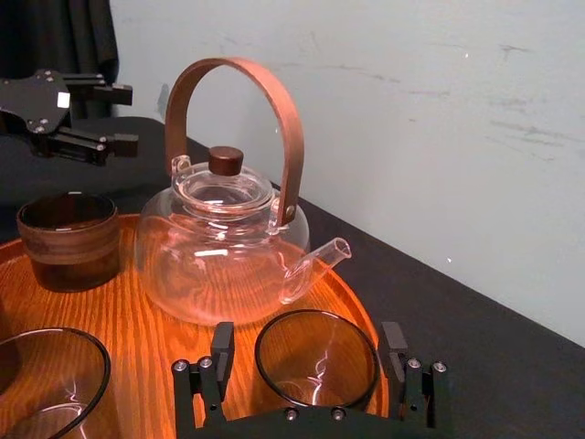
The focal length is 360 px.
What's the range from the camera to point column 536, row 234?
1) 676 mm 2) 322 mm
2
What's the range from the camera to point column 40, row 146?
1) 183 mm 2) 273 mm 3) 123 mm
2
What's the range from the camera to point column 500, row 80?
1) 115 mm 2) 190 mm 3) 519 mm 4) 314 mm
4
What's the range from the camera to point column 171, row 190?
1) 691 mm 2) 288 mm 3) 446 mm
2
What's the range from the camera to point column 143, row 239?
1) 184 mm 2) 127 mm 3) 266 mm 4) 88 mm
3
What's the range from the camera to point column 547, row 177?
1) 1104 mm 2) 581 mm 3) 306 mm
3
